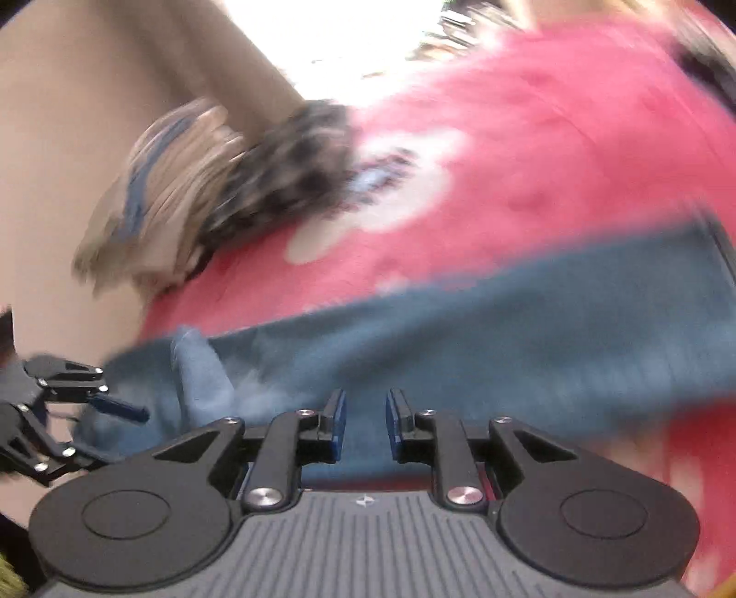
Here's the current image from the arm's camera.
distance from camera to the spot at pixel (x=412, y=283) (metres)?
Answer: 0.251 metres
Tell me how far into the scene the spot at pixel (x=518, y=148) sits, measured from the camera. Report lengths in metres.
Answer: 0.287 metres
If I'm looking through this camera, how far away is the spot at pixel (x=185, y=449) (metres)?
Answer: 0.071 metres
